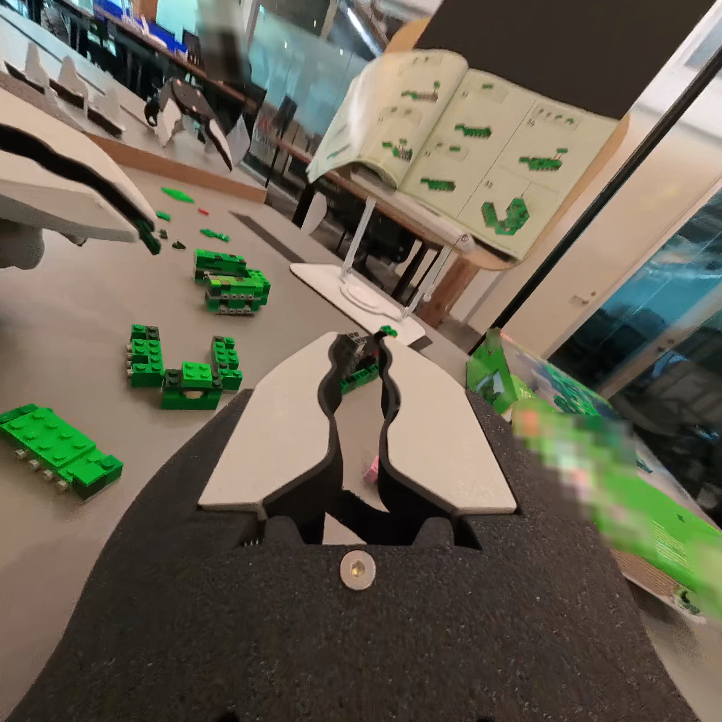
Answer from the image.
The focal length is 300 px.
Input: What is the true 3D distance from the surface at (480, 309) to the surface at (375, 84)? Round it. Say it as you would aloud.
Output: three hundred fifty-seven centimetres
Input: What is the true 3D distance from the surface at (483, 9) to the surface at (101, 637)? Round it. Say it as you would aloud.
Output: sixty-three centimetres
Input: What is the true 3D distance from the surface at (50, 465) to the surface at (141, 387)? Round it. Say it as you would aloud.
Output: seven centimetres
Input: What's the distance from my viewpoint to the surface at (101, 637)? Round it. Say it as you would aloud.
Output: five centimetres
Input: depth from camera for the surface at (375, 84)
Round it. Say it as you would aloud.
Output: forty-two centimetres
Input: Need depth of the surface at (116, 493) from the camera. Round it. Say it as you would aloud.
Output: fourteen centimetres
